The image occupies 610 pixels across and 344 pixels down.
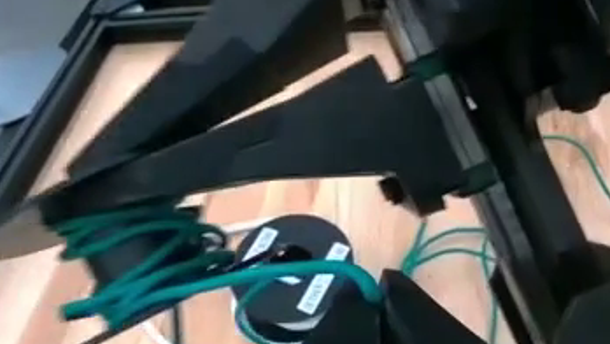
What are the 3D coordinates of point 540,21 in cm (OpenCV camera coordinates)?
(4.2, -2.6, 10.0)

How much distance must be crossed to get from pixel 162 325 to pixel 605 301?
275 millimetres

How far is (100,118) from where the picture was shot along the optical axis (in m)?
0.47

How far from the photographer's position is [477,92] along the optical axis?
0.11 metres

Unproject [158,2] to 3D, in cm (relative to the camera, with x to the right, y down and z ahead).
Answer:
(-13.8, -15.9, 55.2)

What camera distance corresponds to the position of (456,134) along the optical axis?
0.11 metres

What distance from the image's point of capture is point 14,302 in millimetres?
358

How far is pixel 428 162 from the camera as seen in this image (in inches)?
4.08

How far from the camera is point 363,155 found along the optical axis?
0.11 metres

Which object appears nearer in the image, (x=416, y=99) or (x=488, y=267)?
(x=416, y=99)

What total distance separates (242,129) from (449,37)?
42 millimetres

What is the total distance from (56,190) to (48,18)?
227.5 centimetres

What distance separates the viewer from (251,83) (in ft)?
0.40

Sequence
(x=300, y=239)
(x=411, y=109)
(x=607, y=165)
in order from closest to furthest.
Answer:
(x=411, y=109) → (x=300, y=239) → (x=607, y=165)

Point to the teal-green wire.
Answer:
[137, 265]

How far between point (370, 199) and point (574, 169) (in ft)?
0.43

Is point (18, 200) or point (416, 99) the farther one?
point (18, 200)

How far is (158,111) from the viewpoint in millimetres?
118
